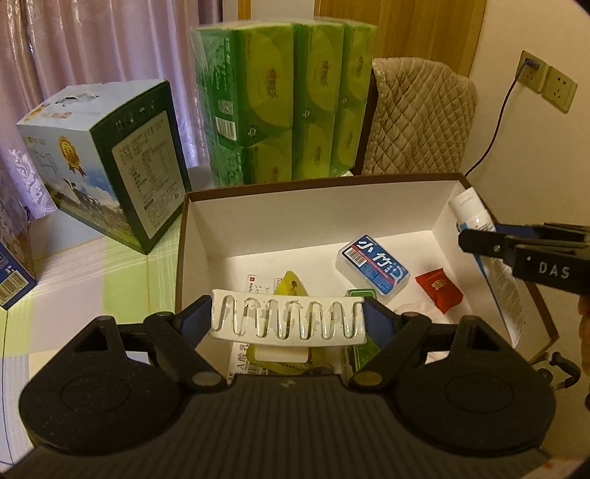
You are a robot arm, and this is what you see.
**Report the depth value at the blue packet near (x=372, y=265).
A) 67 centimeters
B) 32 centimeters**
B)

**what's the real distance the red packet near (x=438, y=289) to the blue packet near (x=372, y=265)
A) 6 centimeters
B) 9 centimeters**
B)

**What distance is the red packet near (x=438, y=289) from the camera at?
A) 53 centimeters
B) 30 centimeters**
B)

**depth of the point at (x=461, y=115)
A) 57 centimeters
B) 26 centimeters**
A)

